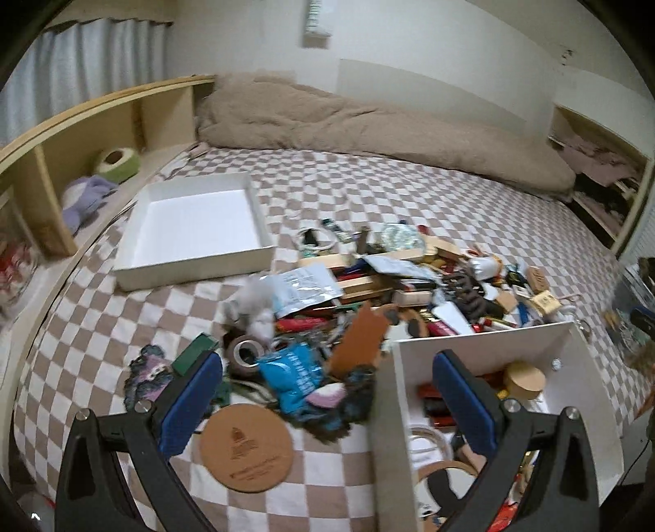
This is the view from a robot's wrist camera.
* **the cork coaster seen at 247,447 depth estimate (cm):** 19.6
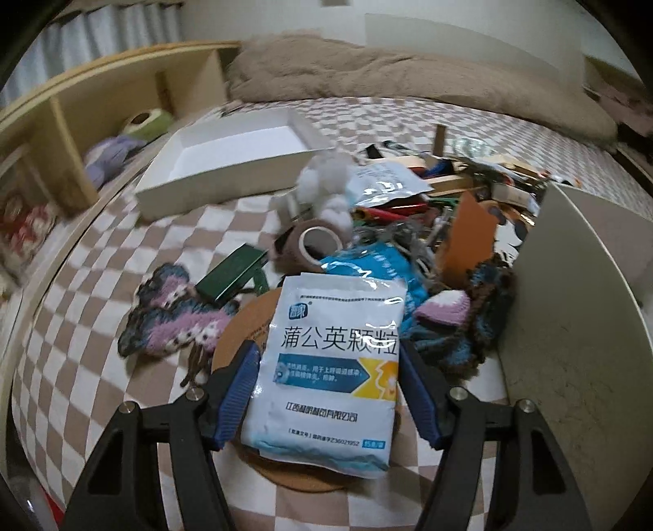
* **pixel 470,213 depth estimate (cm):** 18.7
